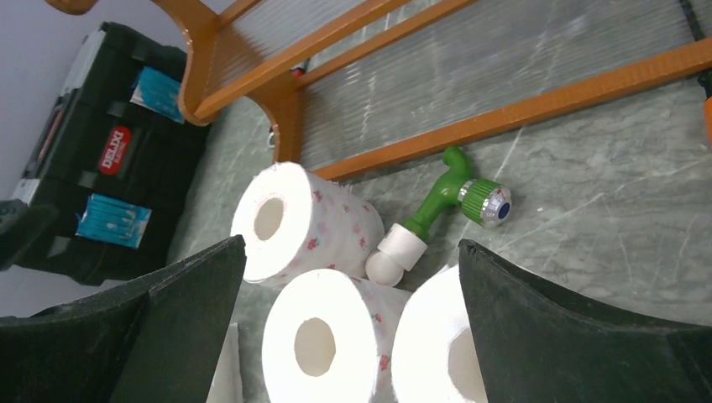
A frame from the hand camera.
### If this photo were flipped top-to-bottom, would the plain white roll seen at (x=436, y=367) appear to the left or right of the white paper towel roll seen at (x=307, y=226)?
right

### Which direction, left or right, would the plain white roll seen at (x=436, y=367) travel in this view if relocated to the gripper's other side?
left

